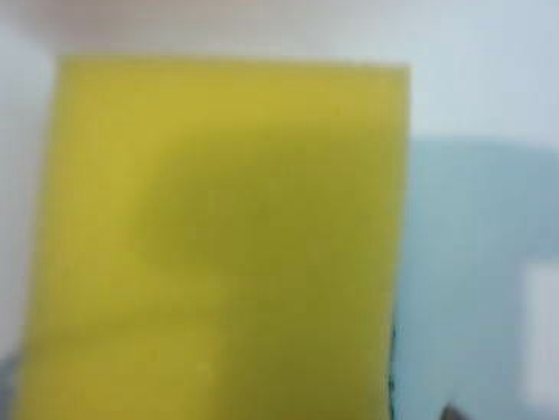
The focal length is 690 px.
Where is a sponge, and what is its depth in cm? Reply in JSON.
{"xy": [205, 364], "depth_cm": 11.9}
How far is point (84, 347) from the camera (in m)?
0.124
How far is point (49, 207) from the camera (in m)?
0.134
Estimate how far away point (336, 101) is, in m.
0.126
